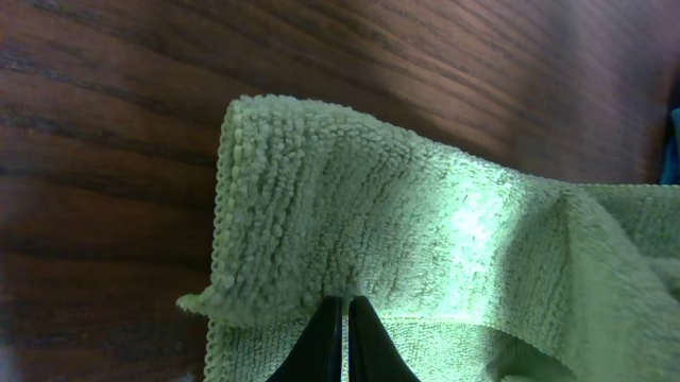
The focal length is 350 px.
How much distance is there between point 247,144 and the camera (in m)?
0.075

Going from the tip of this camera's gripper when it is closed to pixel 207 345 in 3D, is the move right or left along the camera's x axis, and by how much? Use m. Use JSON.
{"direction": "left", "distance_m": 0.034}

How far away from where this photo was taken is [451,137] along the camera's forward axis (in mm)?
130

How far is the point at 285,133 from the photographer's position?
7.8cm

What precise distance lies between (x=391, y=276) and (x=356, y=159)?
0.039 metres

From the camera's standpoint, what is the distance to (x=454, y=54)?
126mm

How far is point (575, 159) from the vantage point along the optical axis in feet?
0.609

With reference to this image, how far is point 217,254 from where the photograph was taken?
0.081 meters

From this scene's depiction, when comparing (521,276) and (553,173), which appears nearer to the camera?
(521,276)

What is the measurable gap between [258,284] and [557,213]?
11.3 centimetres

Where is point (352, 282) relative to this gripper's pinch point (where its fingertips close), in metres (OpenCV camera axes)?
(0.004, -0.008, 0.001)

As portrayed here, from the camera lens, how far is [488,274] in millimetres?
125

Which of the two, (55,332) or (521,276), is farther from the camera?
(521,276)

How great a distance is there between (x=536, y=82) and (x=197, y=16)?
0.476ft

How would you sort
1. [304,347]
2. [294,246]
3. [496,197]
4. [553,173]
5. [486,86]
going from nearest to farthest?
[304,347], [294,246], [496,197], [486,86], [553,173]

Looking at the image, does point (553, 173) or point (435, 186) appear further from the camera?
point (553, 173)

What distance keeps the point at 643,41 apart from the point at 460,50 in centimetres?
17.5

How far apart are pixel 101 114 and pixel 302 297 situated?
0.204 feet

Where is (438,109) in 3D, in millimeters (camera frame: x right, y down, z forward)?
(35, -30, 125)

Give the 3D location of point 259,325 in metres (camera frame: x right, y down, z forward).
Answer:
(-0.020, 0.033, 0.085)

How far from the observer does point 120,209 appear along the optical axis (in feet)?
0.247

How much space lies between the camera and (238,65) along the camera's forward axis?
3.35 inches

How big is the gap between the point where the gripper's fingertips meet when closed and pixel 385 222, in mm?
28

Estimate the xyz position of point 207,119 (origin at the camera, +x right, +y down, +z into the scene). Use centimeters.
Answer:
(-3.2, -1.7, 8.3)

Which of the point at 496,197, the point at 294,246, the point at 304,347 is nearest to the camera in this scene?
the point at 304,347

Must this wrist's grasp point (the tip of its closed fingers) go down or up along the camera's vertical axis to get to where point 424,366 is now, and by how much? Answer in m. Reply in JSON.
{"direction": "down", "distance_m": 0.029}

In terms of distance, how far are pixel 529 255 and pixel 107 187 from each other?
0.447 feet
